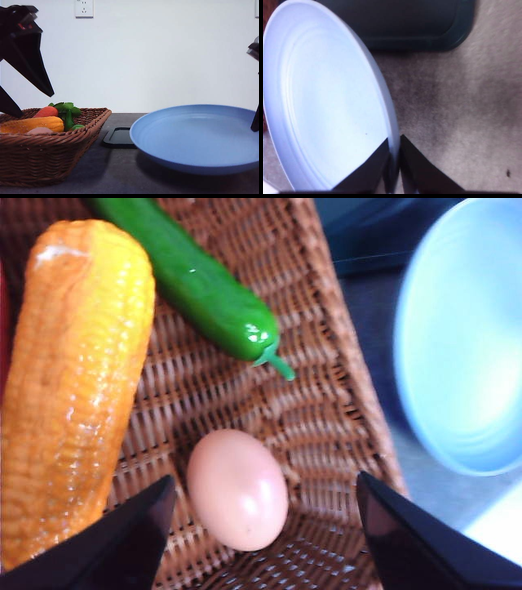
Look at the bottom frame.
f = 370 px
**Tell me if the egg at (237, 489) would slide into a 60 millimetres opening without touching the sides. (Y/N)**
Y.

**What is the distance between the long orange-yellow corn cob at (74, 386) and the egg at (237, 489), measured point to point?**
74 millimetres.

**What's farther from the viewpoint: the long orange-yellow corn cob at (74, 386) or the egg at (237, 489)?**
The egg.

